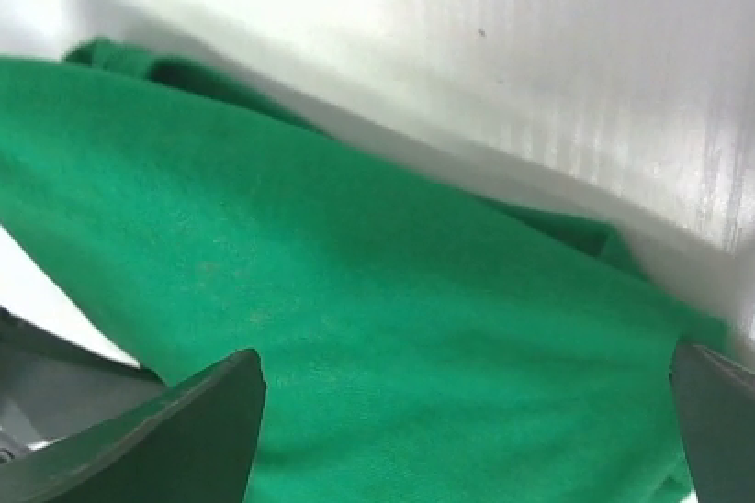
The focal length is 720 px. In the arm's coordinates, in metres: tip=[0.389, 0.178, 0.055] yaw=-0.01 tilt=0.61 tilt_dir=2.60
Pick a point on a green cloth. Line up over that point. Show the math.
Green cloth: at (467, 447)
Going straight down, the gripper lands at: (531, 291)
Error right in the picture ~ -0.015 m
Error up in the picture ~ -0.055 m
Picture right, in the arm's axes = (cos(yaw), sin(yaw)) = (cos(-0.01), sin(-0.01)) = (1.000, -0.010)
Picture up, in the arm's axes = (-sin(yaw), cos(yaw)) = (0.010, 1.000)
Move = error right * picture right + error up * picture up = -0.015 * (1.000, -0.010) + (-0.055) * (0.010, 1.000) = (-0.016, -0.055) m
New position = tip + move = (0.389, 0.178) + (-0.016, -0.055) = (0.373, 0.123) m
Length of the move = sqrt((-0.016)**2 + (-0.055)**2) = 0.057 m
Lined up already (within 0.02 m)? 0.057 >= 0.02, so no
